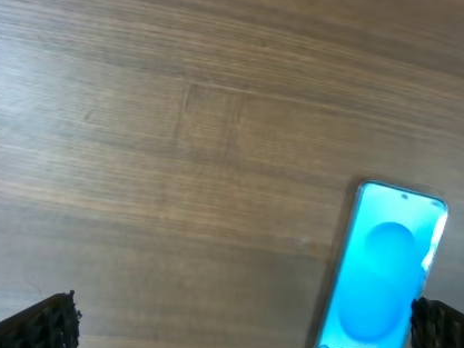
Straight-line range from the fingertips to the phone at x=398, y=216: 202mm.
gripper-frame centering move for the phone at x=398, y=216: Right by 109mm, then down by 62mm.
